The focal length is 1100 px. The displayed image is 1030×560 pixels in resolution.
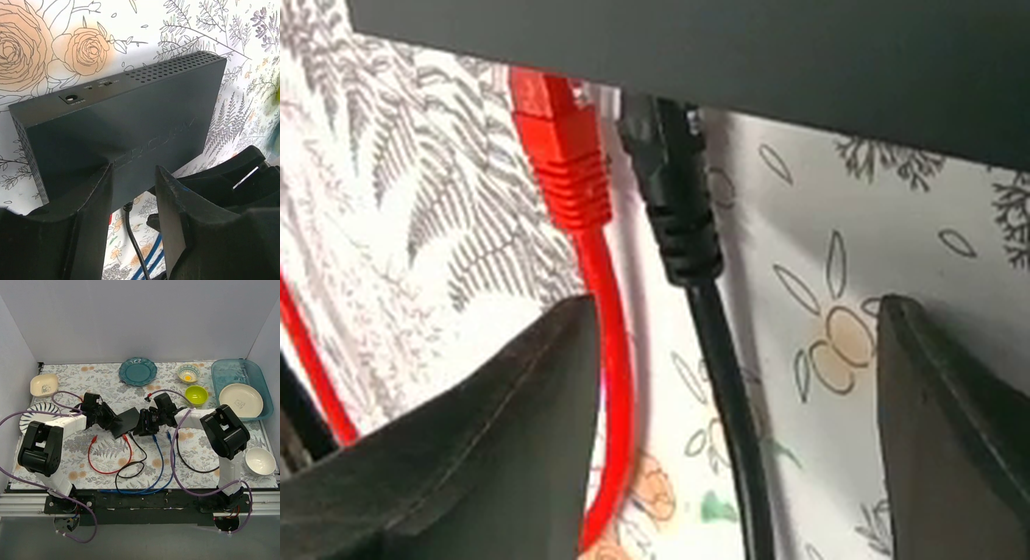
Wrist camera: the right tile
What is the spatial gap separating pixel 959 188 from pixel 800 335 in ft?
0.145

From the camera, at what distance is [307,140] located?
1.039 ft

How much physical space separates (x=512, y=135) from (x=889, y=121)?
126mm

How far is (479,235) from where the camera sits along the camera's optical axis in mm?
248

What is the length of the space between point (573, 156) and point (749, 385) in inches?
1.90

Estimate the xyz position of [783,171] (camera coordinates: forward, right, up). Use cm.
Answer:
(15.8, 1.9, 1.6)

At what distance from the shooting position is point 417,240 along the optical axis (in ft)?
0.913

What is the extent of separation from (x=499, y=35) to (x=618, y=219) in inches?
1.95

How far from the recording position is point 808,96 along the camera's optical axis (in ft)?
0.370

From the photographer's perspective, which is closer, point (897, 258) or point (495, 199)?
point (897, 258)

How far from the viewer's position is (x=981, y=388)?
10.6cm

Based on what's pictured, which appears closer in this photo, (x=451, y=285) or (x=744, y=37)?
(x=744, y=37)

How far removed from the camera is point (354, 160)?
0.964 ft

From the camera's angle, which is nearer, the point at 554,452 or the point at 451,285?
the point at 554,452

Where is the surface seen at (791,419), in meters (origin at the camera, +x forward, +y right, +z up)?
(0.180, 0.022, -0.022)

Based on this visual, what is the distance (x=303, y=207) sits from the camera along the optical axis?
34.0cm

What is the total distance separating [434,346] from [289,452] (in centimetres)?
18.1

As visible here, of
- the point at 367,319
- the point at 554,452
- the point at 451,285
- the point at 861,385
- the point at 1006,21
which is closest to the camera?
the point at 1006,21

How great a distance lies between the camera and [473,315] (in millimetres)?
267

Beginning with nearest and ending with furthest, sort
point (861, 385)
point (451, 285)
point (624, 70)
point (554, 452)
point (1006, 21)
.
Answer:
1. point (1006, 21)
2. point (554, 452)
3. point (624, 70)
4. point (861, 385)
5. point (451, 285)

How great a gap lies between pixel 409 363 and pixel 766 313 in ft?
0.540

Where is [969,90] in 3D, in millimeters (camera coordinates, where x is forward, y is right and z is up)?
(96, 28, 17)

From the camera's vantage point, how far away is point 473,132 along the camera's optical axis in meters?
0.232
